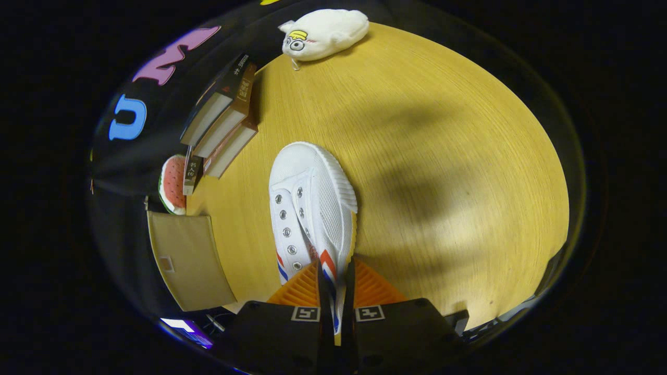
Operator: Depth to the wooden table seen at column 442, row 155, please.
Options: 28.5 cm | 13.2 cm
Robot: 13.2 cm
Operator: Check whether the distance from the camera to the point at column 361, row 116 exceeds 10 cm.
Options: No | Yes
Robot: Yes
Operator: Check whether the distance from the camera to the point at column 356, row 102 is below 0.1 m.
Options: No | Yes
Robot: No
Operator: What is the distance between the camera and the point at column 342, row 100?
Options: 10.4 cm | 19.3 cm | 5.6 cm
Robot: 19.3 cm
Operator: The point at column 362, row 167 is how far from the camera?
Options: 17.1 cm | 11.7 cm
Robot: 17.1 cm
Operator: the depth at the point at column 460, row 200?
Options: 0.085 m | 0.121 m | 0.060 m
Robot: 0.121 m
